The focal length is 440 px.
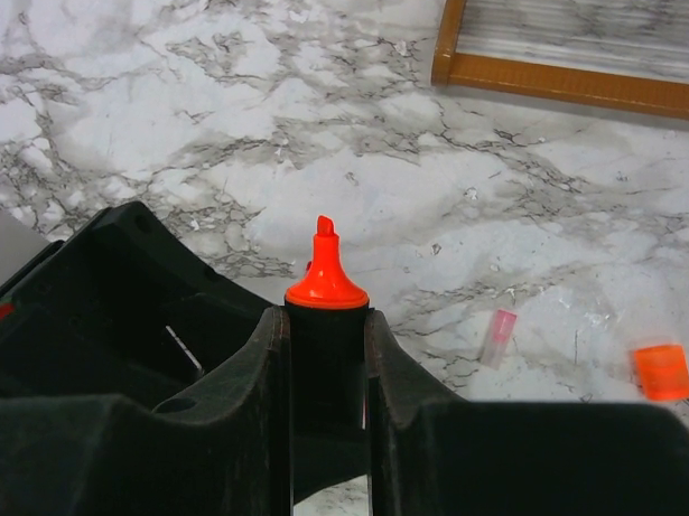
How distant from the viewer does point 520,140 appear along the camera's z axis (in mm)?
304

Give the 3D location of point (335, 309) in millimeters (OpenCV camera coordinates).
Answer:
(-3, 16, 136)

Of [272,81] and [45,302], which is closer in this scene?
[45,302]

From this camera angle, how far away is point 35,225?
374 millimetres

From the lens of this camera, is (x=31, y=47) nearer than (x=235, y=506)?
No

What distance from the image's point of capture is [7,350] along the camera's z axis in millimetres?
107

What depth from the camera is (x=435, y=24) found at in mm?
322

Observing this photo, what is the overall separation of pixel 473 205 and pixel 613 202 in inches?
3.58

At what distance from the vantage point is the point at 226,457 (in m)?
0.06

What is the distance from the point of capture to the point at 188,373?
18.3cm

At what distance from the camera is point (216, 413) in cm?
6.6

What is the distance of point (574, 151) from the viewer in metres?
0.30

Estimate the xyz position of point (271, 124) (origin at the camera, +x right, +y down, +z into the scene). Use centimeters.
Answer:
(-5.6, -10.3, 34.0)

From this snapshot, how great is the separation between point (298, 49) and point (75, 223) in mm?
232

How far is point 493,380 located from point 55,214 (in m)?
0.37

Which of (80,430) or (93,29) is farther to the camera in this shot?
(93,29)

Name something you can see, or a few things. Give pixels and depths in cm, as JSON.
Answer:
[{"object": "pen", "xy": [320, 281], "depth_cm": 14.0}, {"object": "orange cap", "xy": [661, 371], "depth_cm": 26.3}]

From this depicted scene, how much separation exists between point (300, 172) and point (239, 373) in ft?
0.84
